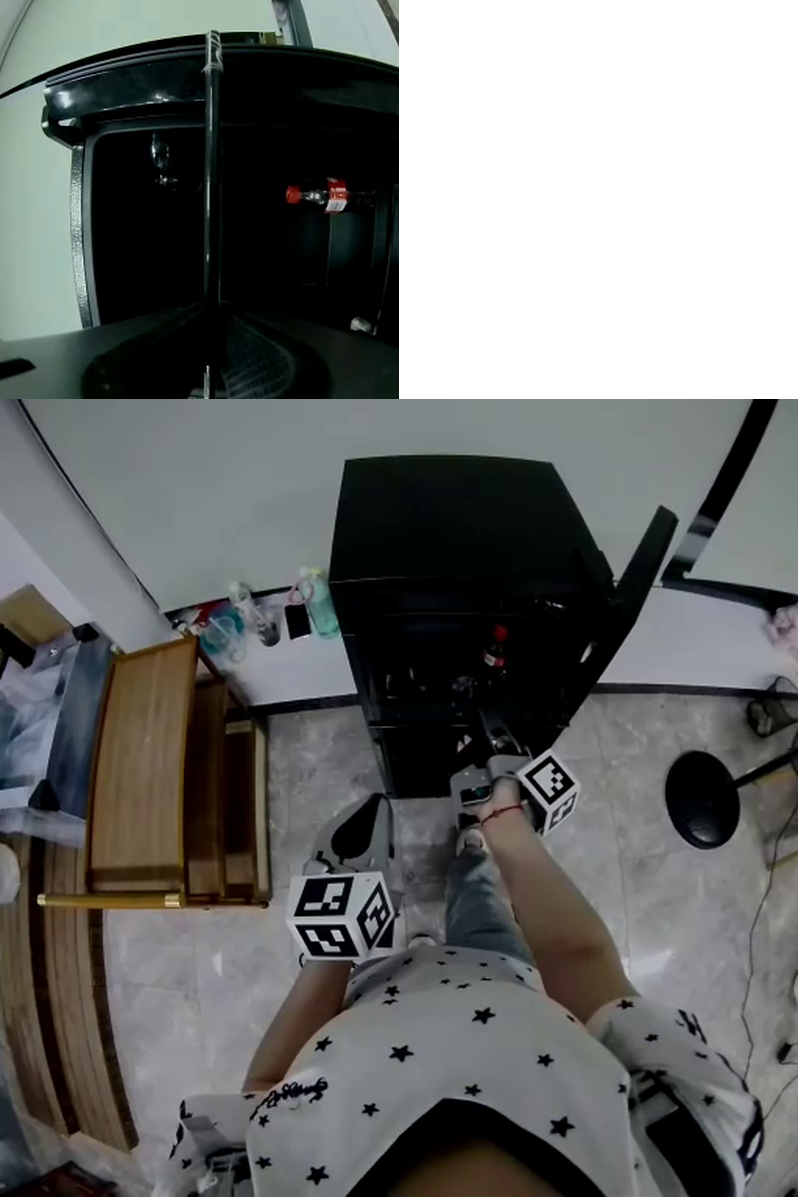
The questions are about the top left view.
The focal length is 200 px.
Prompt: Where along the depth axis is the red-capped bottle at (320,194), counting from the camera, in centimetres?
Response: 29.0 centimetres from the camera.

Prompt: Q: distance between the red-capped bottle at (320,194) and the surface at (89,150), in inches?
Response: ~13.1 inches

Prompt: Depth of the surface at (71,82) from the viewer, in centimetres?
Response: 15.7 centimetres or so.

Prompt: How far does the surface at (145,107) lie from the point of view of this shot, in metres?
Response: The surface at (145,107) sits about 0.178 metres away.

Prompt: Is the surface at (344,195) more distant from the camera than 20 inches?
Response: no

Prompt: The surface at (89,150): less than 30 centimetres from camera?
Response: yes

